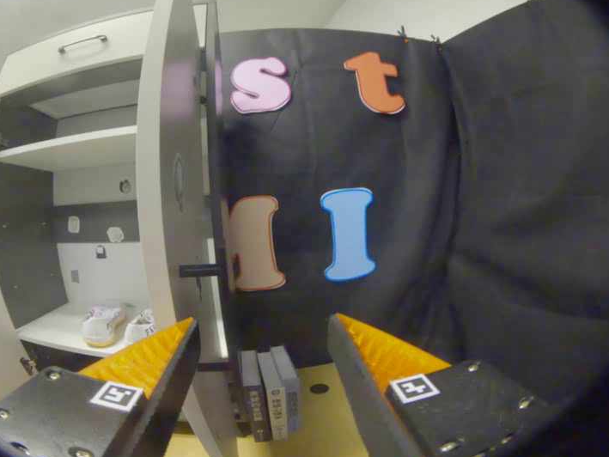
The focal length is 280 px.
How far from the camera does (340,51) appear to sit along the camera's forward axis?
830mm

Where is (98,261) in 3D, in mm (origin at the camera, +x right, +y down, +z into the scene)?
(-553, 116, 603)

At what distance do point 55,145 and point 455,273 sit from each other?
1.25 meters

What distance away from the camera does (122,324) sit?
1.663ft

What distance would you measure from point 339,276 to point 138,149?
0.80m

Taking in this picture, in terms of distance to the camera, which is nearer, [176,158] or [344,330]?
[344,330]

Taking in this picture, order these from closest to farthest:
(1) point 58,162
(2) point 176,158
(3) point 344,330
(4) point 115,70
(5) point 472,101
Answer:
1. (3) point 344,330
2. (2) point 176,158
3. (4) point 115,70
4. (1) point 58,162
5. (5) point 472,101

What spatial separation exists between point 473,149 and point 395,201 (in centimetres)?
40.2

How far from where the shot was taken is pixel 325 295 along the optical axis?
0.88 metres

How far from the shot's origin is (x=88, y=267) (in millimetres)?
595

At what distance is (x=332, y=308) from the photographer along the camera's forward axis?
89.1 cm

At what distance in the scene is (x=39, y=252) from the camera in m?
0.48

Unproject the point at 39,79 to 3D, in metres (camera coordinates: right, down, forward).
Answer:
(-0.508, -0.330, 0.279)

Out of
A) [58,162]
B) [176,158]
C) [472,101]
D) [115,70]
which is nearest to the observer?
[176,158]

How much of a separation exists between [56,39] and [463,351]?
1618 mm

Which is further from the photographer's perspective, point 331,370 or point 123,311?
point 331,370

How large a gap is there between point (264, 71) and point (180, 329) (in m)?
0.95

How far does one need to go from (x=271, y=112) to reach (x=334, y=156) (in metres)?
0.26

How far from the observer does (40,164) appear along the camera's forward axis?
1.450 ft

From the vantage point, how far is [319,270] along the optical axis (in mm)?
867

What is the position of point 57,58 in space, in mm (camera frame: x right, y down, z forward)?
(-472, -380, 283)

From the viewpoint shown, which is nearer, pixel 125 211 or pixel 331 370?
pixel 125 211

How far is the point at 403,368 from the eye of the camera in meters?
0.10
